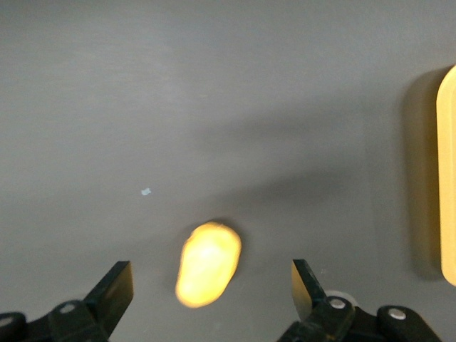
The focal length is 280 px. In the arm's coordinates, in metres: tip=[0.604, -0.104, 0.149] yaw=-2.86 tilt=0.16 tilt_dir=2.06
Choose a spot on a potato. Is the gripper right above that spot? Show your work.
Potato: at (208, 264)
Spot straight below the gripper: (216, 196)
Gap right in the image ≈ -0.010 m
Gap up in the image ≈ -0.061 m
Image right, in the arm's axes = (cos(yaw), sin(yaw)) = (cos(-2.86), sin(-2.86)) = (-0.961, -0.278)
Image up, in the arm's axes = (-sin(yaw), cos(yaw)) = (0.278, -0.961)
Move = gap right × image right + gap up × image up = -0.010 × (-0.961, -0.278) + (-0.061) × (0.278, -0.961) = (-0.007, 0.061) m
New position = tip + move = (0.604, -0.104) + (-0.007, 0.061) = (0.597, -0.043) m
Distance to move = √((-0.007)² + 0.061²) = 0.061 m
Lined up (within 0.02 m)? 0.061 ≥ 0.02, so no
